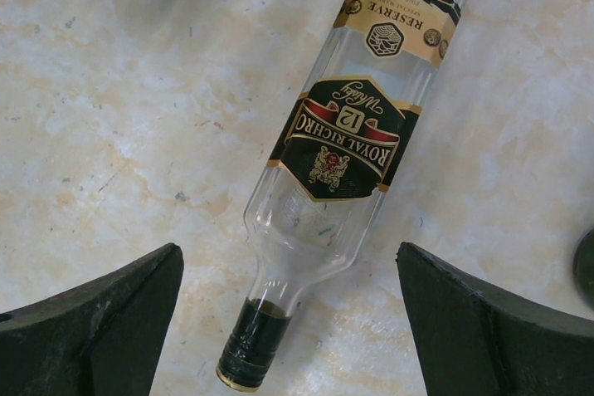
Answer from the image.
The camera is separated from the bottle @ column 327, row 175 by 7.2 inches.
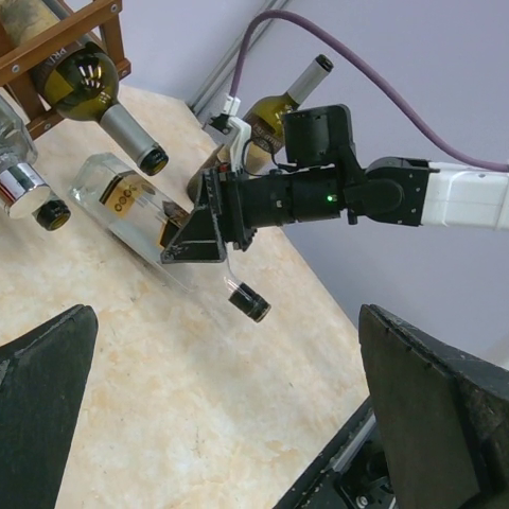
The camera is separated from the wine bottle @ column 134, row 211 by 21.1 inches.
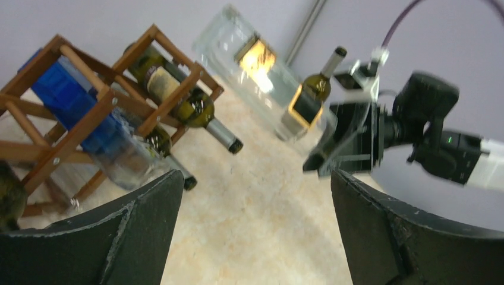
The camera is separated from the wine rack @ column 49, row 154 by 12.4 inches.
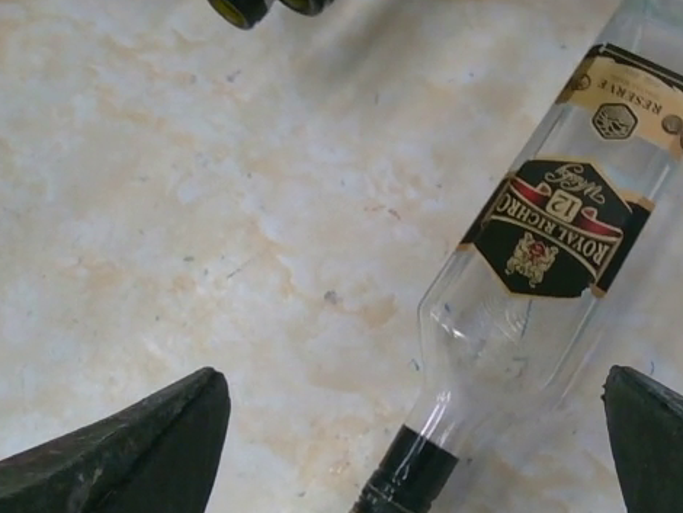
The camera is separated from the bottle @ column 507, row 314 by 10.0 inches.
